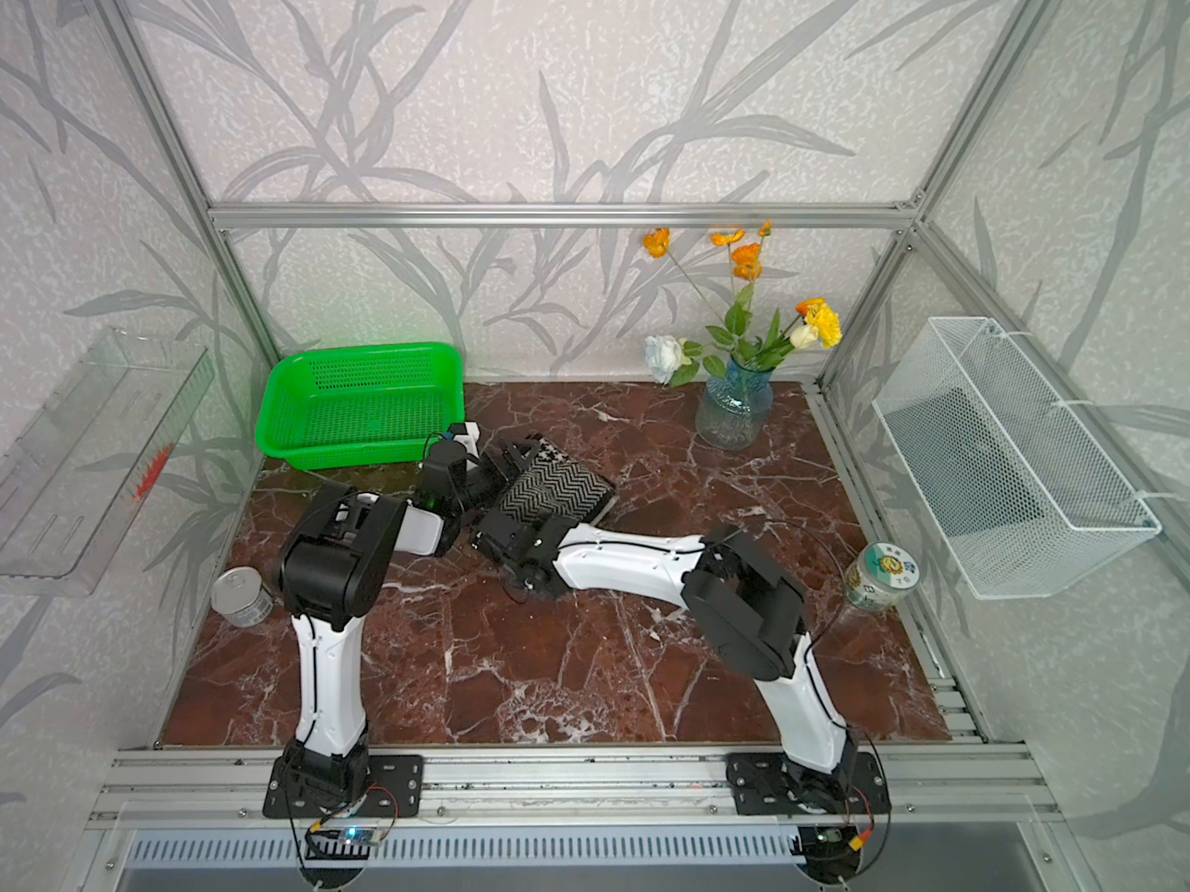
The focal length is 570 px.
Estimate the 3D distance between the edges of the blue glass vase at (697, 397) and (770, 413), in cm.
13.1
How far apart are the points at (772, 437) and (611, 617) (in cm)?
51.1
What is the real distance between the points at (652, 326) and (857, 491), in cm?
50.5
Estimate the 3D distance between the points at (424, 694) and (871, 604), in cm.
70.3
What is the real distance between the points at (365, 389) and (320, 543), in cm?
67.5
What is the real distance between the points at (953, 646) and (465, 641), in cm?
78.2
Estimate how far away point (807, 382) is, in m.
1.264
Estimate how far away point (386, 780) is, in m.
0.750
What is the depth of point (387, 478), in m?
1.074
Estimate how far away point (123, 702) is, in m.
0.792
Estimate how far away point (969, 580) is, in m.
0.723
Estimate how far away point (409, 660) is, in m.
0.859
